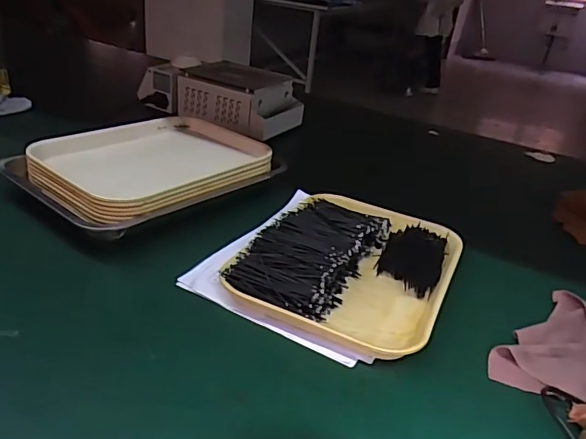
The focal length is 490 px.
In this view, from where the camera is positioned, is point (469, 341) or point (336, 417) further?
point (469, 341)

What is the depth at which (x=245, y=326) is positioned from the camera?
475 mm

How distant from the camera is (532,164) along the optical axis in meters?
1.057

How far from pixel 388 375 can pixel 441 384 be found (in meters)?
0.049

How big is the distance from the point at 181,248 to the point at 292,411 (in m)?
0.283

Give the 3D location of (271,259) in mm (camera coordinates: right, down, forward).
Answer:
(-23, 43, 521)

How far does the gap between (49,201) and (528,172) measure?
94.0 cm

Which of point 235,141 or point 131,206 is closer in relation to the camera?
point 131,206

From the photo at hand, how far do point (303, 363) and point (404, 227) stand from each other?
298mm

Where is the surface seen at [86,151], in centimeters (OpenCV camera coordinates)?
(-28.0, -9.2, 67.0)

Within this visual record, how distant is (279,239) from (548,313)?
0.315 meters

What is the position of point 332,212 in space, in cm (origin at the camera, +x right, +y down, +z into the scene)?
(5.1, -0.9, 63.4)

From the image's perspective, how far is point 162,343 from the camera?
0.447 metres

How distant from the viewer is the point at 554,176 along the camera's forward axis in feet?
3.404

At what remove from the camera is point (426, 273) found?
591 millimetres

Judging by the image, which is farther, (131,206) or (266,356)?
(131,206)

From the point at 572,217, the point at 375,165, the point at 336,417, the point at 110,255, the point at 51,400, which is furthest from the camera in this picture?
the point at 375,165

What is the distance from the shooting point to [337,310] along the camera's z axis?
0.517m

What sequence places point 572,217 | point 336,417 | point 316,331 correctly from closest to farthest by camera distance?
1. point 336,417
2. point 316,331
3. point 572,217

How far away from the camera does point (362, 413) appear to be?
415 millimetres

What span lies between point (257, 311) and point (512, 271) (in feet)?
1.131

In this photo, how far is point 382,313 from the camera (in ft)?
1.712

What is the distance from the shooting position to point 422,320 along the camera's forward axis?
0.508m
